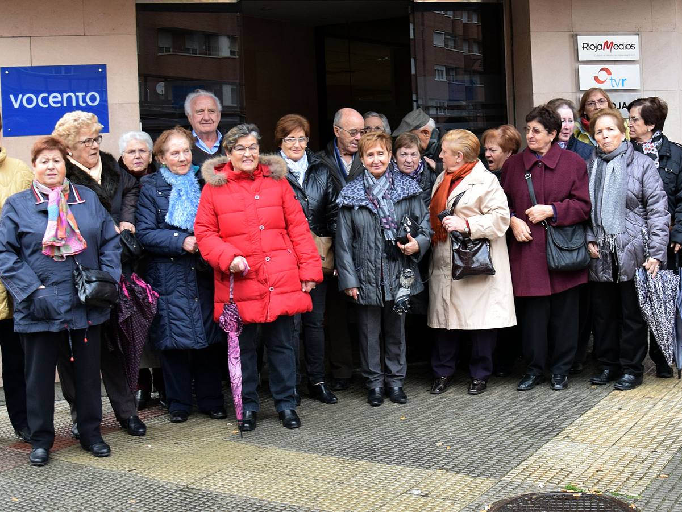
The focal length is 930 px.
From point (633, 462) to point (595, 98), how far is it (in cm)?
344

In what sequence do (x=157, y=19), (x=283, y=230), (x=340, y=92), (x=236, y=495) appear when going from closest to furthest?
(x=236, y=495), (x=283, y=230), (x=157, y=19), (x=340, y=92)

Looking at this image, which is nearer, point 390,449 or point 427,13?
point 390,449

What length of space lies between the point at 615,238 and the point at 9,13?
15.2 ft

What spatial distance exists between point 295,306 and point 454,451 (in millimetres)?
1311

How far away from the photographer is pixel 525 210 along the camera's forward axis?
21.5ft

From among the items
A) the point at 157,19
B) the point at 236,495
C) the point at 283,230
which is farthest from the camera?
the point at 157,19

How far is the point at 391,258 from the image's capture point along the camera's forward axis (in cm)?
634

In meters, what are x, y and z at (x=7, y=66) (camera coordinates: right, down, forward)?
(-2.46, -1.39, 6.75)

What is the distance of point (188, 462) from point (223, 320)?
92 cm

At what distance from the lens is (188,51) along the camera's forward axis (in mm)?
7465

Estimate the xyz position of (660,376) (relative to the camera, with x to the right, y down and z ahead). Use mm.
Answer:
(2389, 904, 7085)

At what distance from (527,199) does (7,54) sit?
12.9ft

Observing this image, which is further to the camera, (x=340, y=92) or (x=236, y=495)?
(x=340, y=92)

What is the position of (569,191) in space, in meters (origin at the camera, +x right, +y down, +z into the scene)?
(1.57, -0.44, 6.50)

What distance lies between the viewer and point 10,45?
6770 mm

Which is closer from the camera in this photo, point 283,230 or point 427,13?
point 283,230

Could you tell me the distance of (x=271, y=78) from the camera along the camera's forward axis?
41.7 ft

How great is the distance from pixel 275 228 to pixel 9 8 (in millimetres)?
2769

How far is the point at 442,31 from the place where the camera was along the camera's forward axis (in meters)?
8.48

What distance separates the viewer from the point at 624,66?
27.6 feet

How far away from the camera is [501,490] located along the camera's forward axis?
4739 millimetres

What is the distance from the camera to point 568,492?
468cm
